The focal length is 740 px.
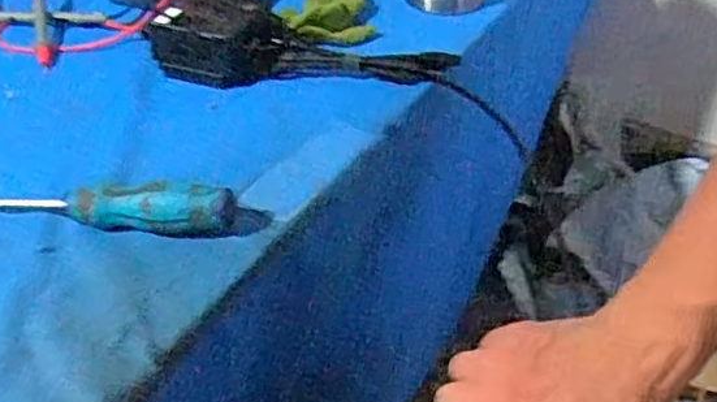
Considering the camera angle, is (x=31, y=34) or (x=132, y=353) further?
(x=31, y=34)

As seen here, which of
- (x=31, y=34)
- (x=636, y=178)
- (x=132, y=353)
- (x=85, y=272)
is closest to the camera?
(x=132, y=353)

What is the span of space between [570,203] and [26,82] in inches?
29.14

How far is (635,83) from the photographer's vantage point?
1021 mm

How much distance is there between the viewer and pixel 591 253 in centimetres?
107.0

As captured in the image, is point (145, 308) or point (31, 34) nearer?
point (145, 308)

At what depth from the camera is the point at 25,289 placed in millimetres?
430

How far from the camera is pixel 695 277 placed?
38.2 cm

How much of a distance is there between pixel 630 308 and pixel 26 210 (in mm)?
370

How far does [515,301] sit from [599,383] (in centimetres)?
69.1

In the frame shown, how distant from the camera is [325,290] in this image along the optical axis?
66.1cm

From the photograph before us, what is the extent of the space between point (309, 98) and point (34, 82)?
0.737 ft

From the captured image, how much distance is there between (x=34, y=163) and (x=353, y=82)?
0.245 meters

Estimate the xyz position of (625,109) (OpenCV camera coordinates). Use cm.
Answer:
(37.4, -12.8, 104.1)

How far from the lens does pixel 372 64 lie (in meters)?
0.594

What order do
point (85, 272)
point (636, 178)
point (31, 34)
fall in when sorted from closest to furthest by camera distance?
point (85, 272) < point (31, 34) < point (636, 178)

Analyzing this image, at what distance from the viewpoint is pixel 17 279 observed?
1.432 feet

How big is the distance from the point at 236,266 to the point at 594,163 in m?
0.744

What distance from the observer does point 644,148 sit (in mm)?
1074

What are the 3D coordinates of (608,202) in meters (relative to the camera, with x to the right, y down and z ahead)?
(0.356, 0.002, 1.057)

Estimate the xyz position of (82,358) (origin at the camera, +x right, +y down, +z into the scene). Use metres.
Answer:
(-0.146, 0.083, 0.393)

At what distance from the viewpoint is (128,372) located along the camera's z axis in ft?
1.265

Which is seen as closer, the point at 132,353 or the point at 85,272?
the point at 132,353
